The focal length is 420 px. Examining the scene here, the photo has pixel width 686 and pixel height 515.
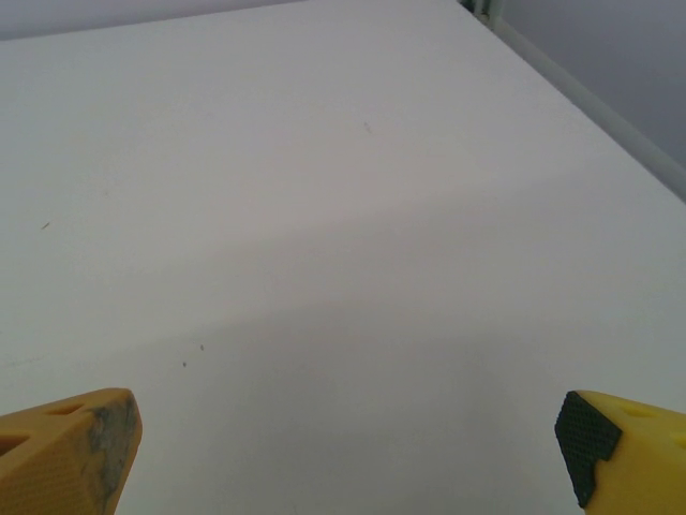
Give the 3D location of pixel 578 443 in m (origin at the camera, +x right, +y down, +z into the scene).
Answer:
(0.049, 0.039, 0.087)

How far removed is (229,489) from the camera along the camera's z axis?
5.99 inches

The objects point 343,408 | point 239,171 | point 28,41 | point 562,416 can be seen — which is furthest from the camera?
point 28,41

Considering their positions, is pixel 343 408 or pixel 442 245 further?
pixel 442 245

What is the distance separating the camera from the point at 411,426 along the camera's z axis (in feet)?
0.543

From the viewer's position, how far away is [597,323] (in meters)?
0.193

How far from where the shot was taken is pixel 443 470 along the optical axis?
6.11 inches

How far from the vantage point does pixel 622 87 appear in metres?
0.348

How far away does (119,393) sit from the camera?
8.9 centimetres

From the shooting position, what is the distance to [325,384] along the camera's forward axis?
0.579 ft

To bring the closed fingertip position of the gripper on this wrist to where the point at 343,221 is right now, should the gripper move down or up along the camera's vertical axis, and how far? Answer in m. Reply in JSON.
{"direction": "up", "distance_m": 0.055}

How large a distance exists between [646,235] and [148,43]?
0.418 meters

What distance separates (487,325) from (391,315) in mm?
44

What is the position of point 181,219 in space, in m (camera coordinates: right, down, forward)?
(-0.093, -0.021, 0.238)

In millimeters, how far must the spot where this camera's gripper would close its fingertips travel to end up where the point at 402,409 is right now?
83

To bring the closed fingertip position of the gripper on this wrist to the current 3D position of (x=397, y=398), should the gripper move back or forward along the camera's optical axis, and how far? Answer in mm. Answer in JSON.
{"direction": "forward", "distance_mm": 79}

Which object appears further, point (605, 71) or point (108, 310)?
point (605, 71)

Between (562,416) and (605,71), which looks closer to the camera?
(562,416)

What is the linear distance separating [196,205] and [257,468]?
151mm

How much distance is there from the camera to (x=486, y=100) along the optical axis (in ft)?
1.023

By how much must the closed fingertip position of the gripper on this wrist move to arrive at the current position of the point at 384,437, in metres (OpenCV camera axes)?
(0.014, 0.035, 0.069)

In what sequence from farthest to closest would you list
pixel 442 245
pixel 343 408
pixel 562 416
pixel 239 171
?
pixel 239 171, pixel 442 245, pixel 343 408, pixel 562 416

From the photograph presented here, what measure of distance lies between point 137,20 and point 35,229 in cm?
29.2

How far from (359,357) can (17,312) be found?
16.6 centimetres

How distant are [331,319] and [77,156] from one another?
212 mm

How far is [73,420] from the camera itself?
2.99 inches

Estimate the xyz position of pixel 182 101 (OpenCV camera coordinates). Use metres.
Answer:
(-0.124, -0.118, 0.316)
